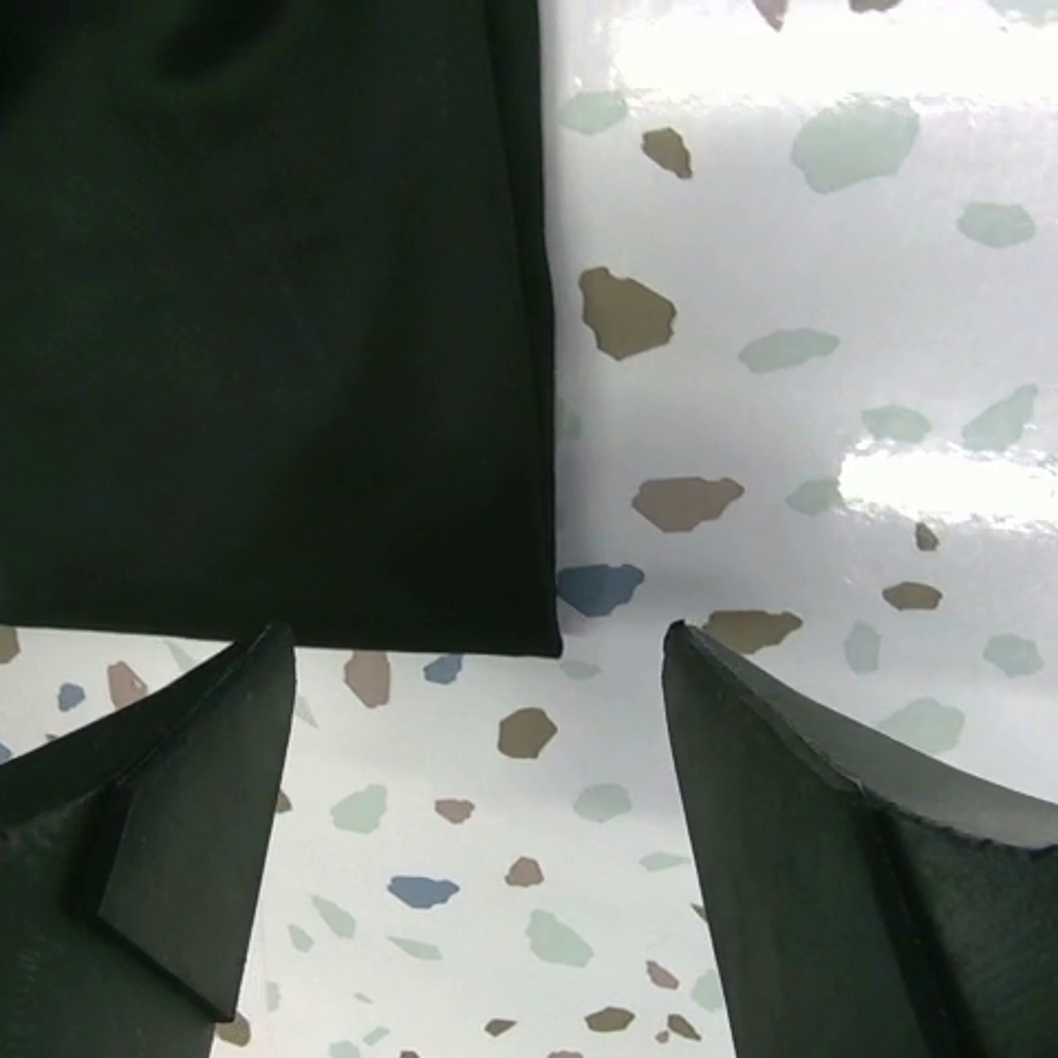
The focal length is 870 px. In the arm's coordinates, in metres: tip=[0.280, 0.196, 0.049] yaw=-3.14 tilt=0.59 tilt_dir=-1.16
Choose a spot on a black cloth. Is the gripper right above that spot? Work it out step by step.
Black cloth: at (155, 296)
Spot straight below the gripper: (520, 576)
Gap right in the image ≈ -0.075 m
Gap up in the image ≈ 0.055 m
Image right, in the arm's axes = (cos(yaw), sin(yaw)) = (cos(-3.14), sin(-3.14)) = (-1.000, -0.002)
Image up, in the arm's axes = (-sin(yaw), cos(yaw)) = (0.002, -1.000)
Move = gap right * image right + gap up * image up = -0.075 * (-1.000, -0.002) + 0.055 * (0.002, -1.000) = (0.075, -0.055) m
Target = tip + move = (0.280, 0.196) + (0.075, -0.055) = (0.355, 0.141) m
Distance to move = sqrt(0.075^2 + (-0.055)^2) = 0.093 m
Lined up (within 0.02 m)? 0.093 >= 0.02, so no
